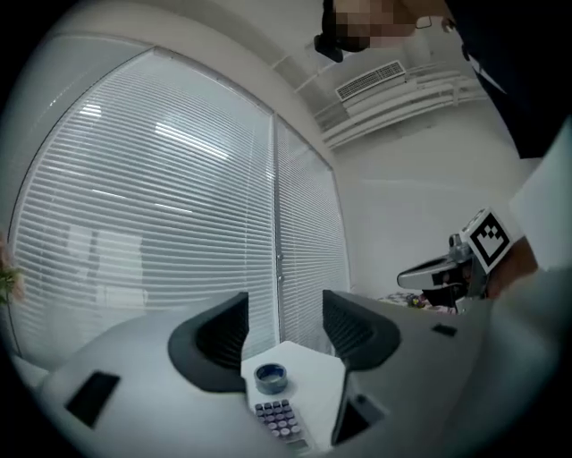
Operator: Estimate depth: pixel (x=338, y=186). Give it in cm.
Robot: 153 cm, roughly.
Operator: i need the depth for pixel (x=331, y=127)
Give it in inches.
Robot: I'd estimate 59 in.
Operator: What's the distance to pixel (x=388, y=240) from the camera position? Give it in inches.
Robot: Looks like 50 in.
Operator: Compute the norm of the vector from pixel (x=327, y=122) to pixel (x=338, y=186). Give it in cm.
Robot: Somewhere around 94 cm.
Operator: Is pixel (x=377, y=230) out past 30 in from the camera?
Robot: yes
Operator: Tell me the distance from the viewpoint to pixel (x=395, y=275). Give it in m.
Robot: Its depth is about 1.18 m.
